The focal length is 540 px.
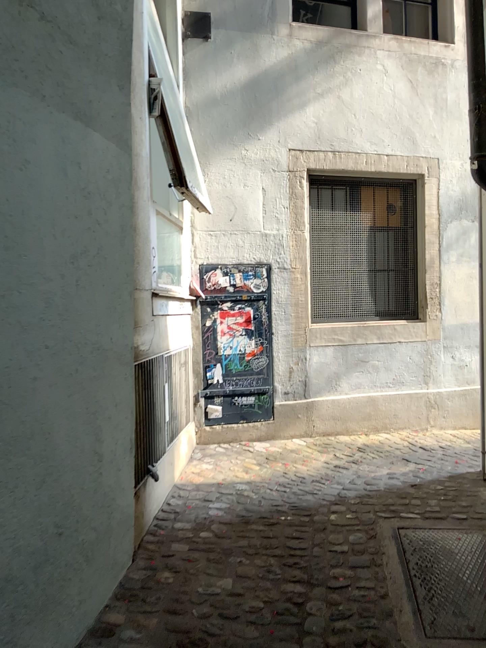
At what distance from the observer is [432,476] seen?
350cm

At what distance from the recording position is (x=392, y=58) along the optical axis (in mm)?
4605

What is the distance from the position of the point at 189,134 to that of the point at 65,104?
7.45 feet

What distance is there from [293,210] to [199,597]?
3.01 meters

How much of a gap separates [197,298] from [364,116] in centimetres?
210

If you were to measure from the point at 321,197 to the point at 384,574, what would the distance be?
3.05 meters

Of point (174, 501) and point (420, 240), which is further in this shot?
point (420, 240)

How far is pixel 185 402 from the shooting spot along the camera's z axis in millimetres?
3838

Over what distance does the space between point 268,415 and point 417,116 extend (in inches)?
113

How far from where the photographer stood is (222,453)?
3.94 m

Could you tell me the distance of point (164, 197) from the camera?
3.47 m

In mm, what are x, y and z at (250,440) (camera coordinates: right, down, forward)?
(51, 918, 4191)

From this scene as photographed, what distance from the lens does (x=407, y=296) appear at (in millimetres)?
4762

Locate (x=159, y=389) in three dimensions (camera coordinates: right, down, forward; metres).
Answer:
(-0.50, 0.40, 3.22)

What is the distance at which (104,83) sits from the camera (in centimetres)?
223

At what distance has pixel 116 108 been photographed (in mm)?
2357

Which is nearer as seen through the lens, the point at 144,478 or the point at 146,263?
the point at 144,478

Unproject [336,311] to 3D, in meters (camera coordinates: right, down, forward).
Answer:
(0.78, -0.09, 4.57)

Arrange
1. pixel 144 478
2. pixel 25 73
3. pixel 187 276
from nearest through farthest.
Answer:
pixel 25 73 → pixel 144 478 → pixel 187 276

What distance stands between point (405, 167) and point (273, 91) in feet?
4.28

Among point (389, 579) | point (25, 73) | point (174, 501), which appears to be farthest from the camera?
point (174, 501)

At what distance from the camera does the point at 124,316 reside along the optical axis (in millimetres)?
2480
